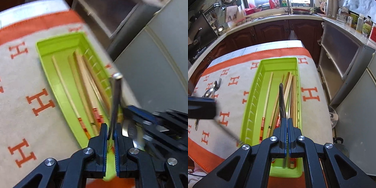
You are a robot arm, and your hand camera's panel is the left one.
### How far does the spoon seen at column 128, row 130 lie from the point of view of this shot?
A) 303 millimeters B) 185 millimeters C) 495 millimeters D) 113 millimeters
B)

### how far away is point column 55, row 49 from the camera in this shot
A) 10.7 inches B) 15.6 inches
A)

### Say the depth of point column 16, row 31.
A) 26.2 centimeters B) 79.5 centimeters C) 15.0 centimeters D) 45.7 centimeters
A)

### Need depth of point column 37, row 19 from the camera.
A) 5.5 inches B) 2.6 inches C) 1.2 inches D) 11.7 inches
D)

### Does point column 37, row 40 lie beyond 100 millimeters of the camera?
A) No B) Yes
B)

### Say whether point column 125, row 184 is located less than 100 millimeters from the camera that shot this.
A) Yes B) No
B)

